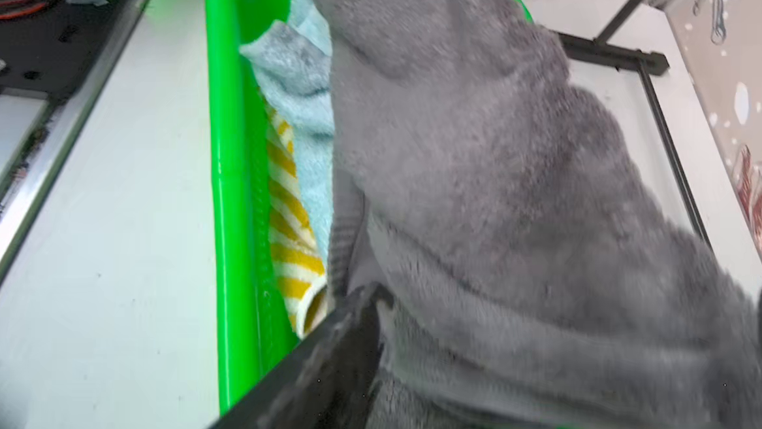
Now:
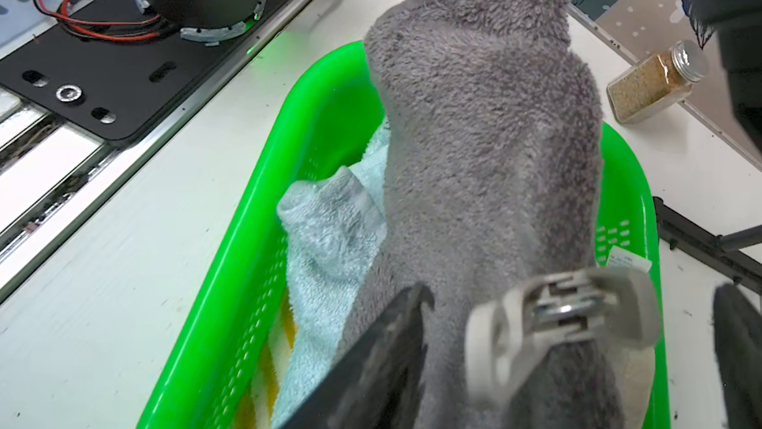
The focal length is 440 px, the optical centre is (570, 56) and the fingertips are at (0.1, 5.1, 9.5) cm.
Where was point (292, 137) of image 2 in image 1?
[225, 20]
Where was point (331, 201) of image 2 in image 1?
[280, 38]
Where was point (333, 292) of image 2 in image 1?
[309, 102]
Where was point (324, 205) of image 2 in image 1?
[276, 39]
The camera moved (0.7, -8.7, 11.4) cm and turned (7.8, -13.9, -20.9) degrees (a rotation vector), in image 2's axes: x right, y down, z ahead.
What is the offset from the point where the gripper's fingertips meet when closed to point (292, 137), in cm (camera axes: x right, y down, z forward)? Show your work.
Same point in image 1: (225, 20)
Lens distortion: small
Corrected for the turn = (225, 20) rotated by (-7.8, 13.9, 20.9) degrees = (393, -6)
Parallax in y = -6 − 137 = -143 px
Pixels from centre = -6 − 56 = -62 px
Depth = (focal length × move down − pixels from centre × move ahead) ÷ parallax = (440 × (-8.7) − (-62) × 11.4) ÷ (-143) = (-3828 − (-706.8)) ÷ (-143) = -3121.2 ÷ (-143) = 21.8 cm
Right of the camera ≈ -13.8 cm
Down from the camera ≈ 3.7 cm
From the fingertips = (right, down, depth) − fingertips = (-13.8, 3.7, 21.8) − (0.1, 5.1, 9.5) = (-13.9, -1.4, 12.3) cm
Between the fingers? no
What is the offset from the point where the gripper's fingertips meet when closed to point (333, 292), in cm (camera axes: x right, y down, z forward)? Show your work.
Same point in image 1: (309, 102)
Lens distortion: small
Corrected for the turn = (309, 102) rotated by (-7.8, 13.9, 20.9) degrees = (424, 85)
Parallax in y = 85 − 292 = -207 px
Pixels from centre = 85 − 56 = 29 px
Depth = (focal length × move down − pixels from centre × move ahead) ÷ parallax = (440 × (-8.7) − 29 × 11.4) ÷ (-207) = (-3828 − 330.6) ÷ (-207) = -4158.6 ÷ (-207) = 20.1 cm
Right of the camera ≈ -10.9 cm
Down from the camera ≈ 10.1 cm
From the fingertips = (right, down, depth) − fingertips = (-10.9, 10.1, 20.1) − (0.1, 5.1, 9.5) = (-11.0, 5.0, 10.6) cm
Between the fingers? no
